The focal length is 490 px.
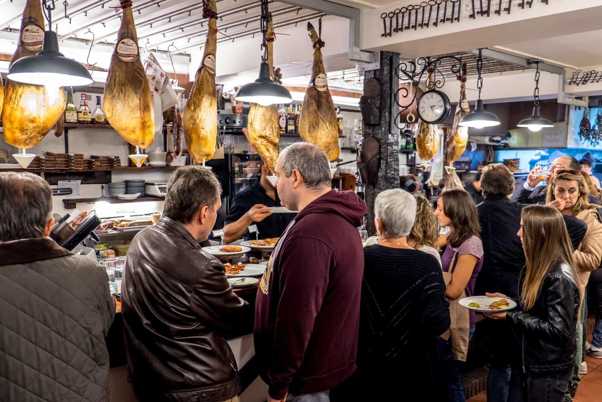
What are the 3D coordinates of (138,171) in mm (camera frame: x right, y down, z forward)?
(-2406, -433, 7270)

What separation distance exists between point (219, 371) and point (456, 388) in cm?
188

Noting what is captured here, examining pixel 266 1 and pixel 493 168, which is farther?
pixel 493 168

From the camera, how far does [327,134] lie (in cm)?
399

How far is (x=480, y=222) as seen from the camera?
4.00 m

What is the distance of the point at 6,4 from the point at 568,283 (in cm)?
501

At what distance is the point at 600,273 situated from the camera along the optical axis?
16.8 feet

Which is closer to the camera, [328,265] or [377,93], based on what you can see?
[328,265]

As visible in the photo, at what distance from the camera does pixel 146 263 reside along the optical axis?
206 centimetres

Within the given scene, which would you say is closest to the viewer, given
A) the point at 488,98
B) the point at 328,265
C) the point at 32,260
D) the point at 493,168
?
the point at 32,260

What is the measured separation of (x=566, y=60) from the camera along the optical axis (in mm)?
6137

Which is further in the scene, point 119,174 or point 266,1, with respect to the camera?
point 119,174

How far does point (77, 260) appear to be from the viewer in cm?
179

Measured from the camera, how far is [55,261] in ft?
5.65

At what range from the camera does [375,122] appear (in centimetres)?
438

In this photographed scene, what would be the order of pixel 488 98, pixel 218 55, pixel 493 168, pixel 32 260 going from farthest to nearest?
pixel 488 98, pixel 218 55, pixel 493 168, pixel 32 260

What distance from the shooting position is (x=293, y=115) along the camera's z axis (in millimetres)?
8016

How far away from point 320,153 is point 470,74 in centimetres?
614

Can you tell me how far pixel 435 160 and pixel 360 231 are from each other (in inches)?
300

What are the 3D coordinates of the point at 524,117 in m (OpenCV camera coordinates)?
(4.24, -1.59, 9.29)

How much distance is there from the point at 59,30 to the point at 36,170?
6.03 feet

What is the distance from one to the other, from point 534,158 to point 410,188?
3.79m

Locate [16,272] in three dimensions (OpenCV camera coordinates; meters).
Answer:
(-0.95, 0.24, 1.64)
